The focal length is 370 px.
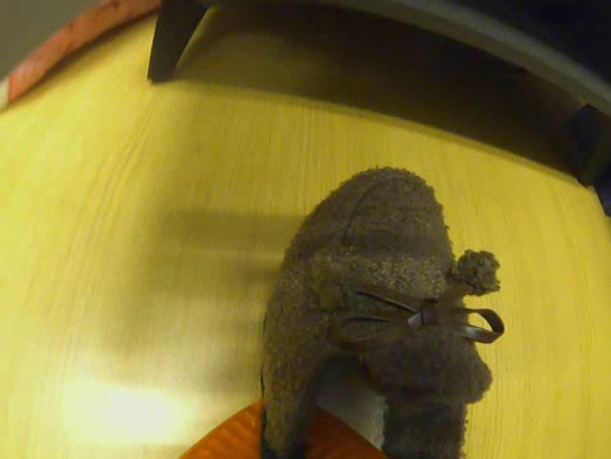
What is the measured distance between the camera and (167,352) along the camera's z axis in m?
0.186

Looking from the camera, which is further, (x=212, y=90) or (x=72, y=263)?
(x=212, y=90)

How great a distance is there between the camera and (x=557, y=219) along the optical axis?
0.311 meters

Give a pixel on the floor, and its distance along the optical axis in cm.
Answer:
(67,298), 18.7 cm

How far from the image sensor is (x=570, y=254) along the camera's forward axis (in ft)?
0.960

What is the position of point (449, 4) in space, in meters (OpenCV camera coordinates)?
(0.107, -0.188, 0.206)

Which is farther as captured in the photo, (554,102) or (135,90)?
(554,102)

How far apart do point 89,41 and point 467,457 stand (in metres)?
0.563

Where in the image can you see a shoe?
(376, 323)

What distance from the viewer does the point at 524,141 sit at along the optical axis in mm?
360

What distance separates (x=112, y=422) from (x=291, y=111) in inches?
11.42

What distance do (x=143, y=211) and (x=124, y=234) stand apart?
0.073ft

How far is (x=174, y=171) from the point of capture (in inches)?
9.73

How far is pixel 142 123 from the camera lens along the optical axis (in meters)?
0.264

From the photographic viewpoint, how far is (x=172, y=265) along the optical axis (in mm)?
213

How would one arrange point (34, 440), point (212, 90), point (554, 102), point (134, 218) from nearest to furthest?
point (34, 440)
point (134, 218)
point (212, 90)
point (554, 102)

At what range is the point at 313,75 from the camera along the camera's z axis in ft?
1.092

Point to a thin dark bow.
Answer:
[440, 316]

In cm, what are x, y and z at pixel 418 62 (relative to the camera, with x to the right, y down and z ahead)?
(13.9, -23.0, 39.0)

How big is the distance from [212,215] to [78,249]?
0.307 ft
